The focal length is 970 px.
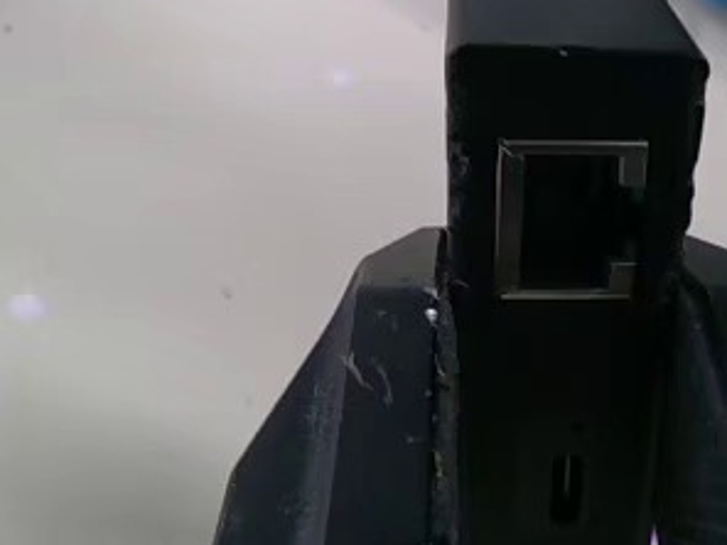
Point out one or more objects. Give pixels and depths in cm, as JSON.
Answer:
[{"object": "small matte black box", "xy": [561, 116], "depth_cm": 7.4}]

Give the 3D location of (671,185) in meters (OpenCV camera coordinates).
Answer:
(0.025, -0.007, 0.075)

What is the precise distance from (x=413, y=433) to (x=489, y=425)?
0.068ft

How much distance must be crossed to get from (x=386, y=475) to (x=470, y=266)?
2.2cm

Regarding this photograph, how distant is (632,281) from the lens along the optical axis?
0.257ft

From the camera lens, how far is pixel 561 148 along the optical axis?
0.246ft

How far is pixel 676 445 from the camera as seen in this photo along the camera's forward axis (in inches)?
3.11

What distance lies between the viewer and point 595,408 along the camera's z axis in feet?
0.27

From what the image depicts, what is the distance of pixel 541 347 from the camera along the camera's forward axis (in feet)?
0.27

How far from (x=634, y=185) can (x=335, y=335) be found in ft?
0.09

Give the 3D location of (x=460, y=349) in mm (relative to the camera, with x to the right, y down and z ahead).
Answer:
(8, 6, 82)

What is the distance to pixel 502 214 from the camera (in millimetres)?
78

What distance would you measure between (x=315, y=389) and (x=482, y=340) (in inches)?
0.65

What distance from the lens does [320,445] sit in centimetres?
6.7

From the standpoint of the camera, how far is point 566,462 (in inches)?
3.37
